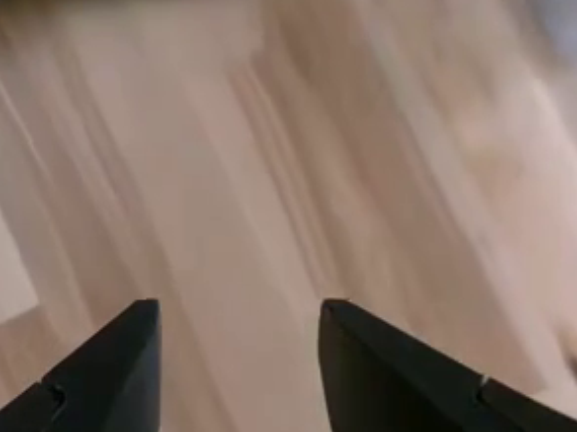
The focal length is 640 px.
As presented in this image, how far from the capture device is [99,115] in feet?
0.83

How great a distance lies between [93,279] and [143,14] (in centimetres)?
11.1

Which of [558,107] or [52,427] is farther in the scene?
[558,107]

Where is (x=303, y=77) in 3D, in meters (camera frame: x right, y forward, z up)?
(0.005, 0.268, 0.057)

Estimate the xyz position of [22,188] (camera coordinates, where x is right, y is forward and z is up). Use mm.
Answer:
(-107, 245, 11)

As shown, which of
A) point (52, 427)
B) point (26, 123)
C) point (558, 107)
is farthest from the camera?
point (558, 107)

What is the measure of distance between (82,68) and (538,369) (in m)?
0.22

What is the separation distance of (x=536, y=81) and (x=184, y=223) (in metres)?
0.16

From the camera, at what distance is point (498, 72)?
0.920 ft

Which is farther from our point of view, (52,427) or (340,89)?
(340,89)

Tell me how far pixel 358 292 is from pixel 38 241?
129 millimetres

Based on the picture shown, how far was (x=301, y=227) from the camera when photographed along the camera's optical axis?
0.26 m

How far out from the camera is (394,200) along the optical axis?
0.27 metres

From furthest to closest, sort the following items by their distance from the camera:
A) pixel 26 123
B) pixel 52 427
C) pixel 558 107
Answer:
pixel 558 107 > pixel 26 123 > pixel 52 427

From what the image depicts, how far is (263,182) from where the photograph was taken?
0.855ft

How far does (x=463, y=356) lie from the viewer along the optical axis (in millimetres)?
266

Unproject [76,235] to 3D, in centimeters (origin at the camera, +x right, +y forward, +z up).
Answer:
(-8.5, 24.7, -0.8)

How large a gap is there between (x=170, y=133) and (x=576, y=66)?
0.560ft

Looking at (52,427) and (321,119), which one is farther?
(321,119)

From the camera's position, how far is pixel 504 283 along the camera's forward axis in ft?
0.89

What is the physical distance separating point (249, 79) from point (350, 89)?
1.64 inches

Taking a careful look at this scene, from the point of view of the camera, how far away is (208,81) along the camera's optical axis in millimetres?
262

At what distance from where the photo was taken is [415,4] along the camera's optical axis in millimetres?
278
